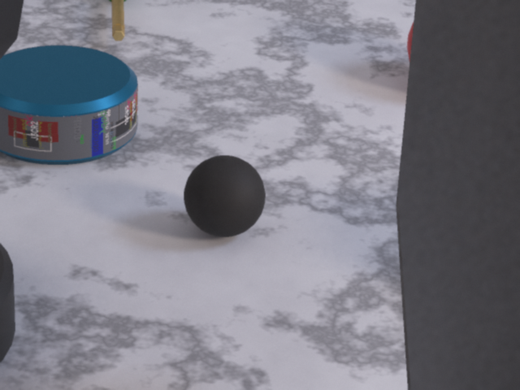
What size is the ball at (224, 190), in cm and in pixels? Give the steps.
Real size ≈ 3.9 cm
Endpoints: (224, 155), (224, 236)
Size in the image = 236 − 155 = 81 px
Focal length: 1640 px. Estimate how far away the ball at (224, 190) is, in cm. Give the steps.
Depth = focal length × real size / size in the image = 1640 × 3.9 / 81 = 79.0 cm
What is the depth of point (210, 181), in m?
0.778
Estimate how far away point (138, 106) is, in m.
0.925
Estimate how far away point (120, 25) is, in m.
0.992
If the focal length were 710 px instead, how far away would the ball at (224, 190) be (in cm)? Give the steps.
Depth = focal length × real size / size in the image = 710 × 3.9 / 81 = 34.2 cm
